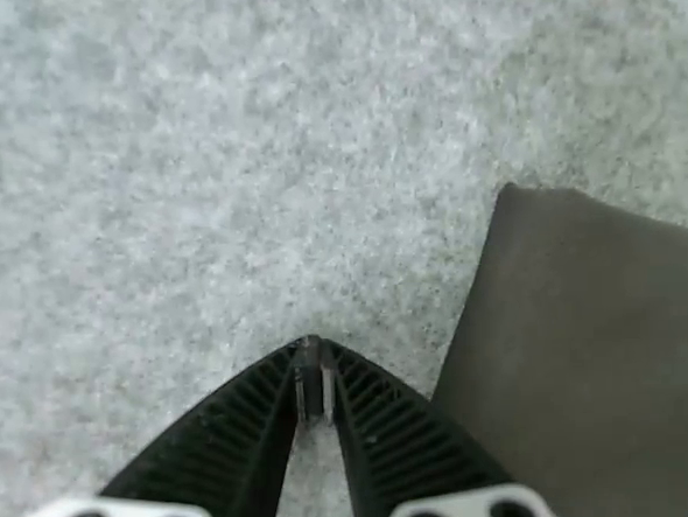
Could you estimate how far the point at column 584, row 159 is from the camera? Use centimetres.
12.3 cm.

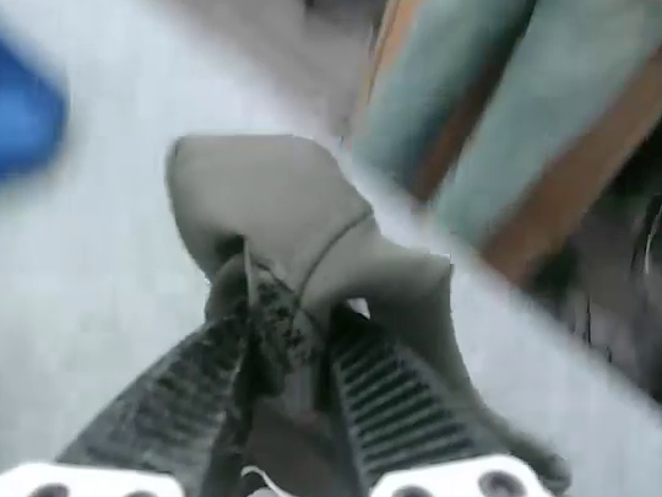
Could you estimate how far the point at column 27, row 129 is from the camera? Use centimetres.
36.8 cm.

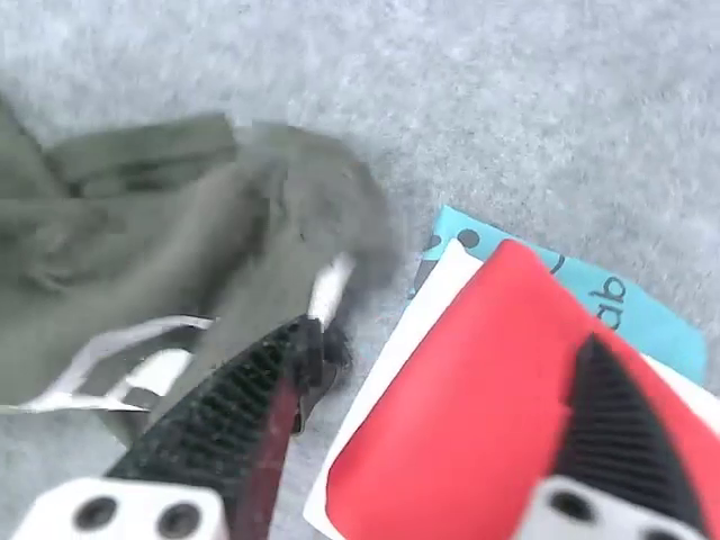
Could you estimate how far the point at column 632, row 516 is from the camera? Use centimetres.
7.2 cm.

